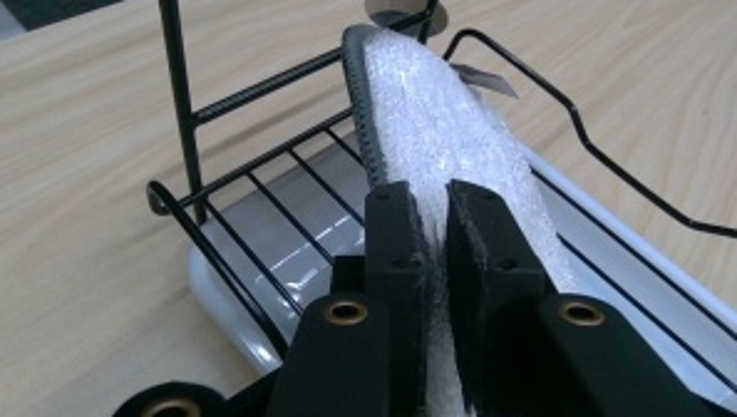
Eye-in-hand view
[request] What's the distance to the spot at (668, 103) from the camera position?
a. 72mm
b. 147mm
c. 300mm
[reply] c
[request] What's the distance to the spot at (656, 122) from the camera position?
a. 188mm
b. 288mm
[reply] b
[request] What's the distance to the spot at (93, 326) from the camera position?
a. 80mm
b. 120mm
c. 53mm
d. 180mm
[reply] d
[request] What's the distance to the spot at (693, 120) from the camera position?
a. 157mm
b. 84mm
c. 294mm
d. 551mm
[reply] c
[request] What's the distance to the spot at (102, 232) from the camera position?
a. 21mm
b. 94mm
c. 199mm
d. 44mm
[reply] c
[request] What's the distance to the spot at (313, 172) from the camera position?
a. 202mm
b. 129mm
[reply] a
